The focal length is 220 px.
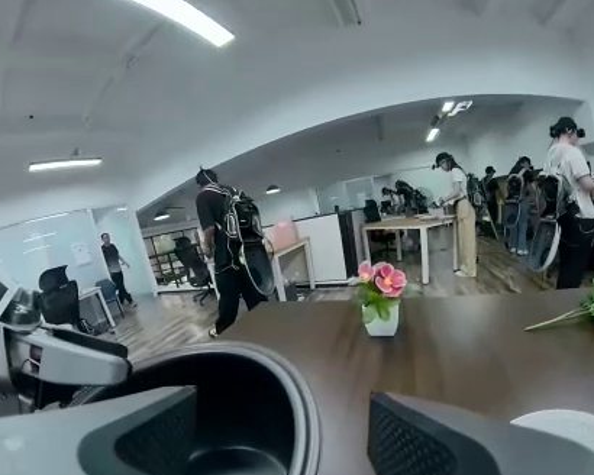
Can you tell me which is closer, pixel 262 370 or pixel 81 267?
pixel 262 370

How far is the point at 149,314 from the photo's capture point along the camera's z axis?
10.190 ft

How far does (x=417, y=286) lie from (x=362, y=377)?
2487mm

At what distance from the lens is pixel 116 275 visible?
3871mm

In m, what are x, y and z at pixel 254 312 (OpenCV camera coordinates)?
(-0.132, 0.228, 0.635)

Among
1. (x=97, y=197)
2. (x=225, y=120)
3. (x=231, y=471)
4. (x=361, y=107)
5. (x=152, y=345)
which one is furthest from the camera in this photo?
(x=97, y=197)

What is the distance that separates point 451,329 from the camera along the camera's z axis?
35.1 centimetres

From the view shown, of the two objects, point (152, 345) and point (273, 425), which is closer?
point (273, 425)

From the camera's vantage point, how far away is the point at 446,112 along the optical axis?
3.839 metres

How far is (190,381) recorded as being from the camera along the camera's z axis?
0.189 metres

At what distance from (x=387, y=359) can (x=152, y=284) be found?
555.8 centimetres

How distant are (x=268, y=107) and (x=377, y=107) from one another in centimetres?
139.7

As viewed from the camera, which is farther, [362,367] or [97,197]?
[97,197]

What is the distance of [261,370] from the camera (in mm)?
161

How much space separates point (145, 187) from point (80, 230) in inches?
64.29

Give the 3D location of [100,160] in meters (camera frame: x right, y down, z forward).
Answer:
(-3.326, -1.530, 3.005)

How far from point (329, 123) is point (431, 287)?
229.5 centimetres

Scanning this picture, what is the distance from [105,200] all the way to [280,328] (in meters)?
5.415

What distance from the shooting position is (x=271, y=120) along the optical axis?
2907 mm

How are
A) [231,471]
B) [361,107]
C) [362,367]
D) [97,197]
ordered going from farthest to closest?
[97,197] → [361,107] → [362,367] → [231,471]

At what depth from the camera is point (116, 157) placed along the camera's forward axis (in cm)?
414.9

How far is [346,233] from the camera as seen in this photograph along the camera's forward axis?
2797 millimetres

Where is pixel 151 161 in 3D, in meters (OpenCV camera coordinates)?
(-2.874, -1.656, 3.924)
